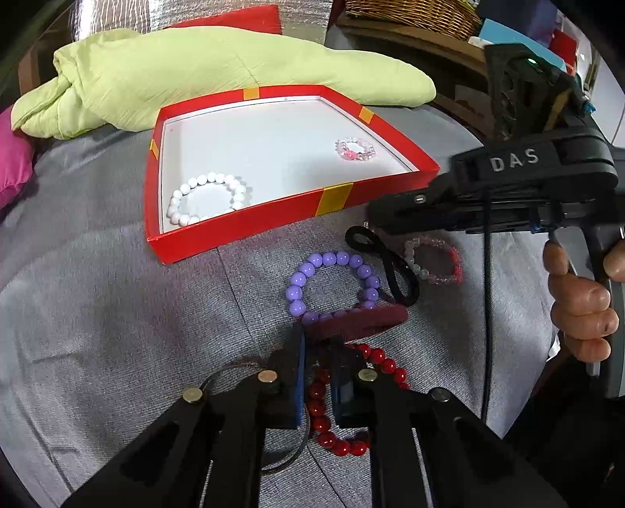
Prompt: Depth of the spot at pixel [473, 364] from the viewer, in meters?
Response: roughly 0.133 meters

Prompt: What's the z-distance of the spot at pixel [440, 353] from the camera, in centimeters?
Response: roughly 13.6 centimeters

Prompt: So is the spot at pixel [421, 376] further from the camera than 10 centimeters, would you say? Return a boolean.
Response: true

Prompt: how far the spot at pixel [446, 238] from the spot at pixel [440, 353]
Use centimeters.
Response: roughly 10.7 centimeters

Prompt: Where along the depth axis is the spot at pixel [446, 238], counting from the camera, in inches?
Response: roughly 7.5 inches

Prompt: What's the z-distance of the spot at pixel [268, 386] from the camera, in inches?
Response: roughly 2.8 inches

